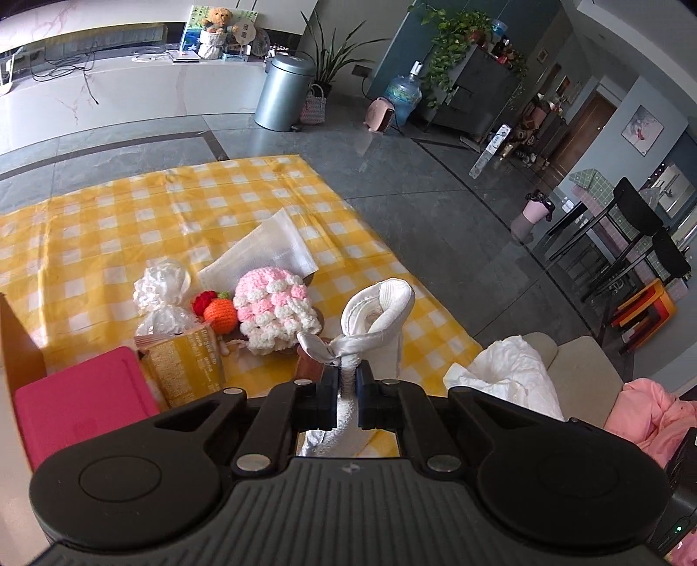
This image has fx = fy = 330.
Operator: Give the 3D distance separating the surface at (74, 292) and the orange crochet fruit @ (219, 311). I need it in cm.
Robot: 21.0
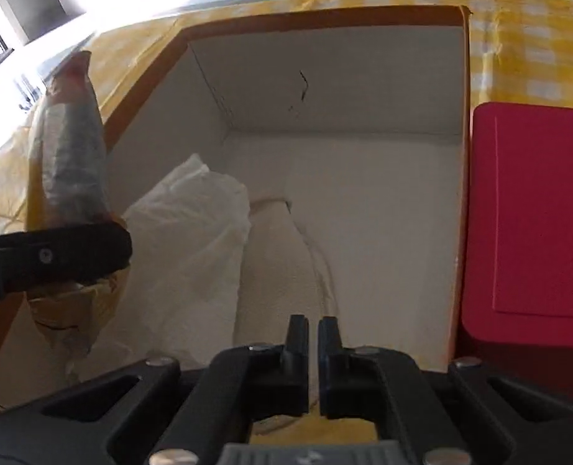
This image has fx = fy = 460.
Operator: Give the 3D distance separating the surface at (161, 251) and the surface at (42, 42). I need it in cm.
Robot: 247.0
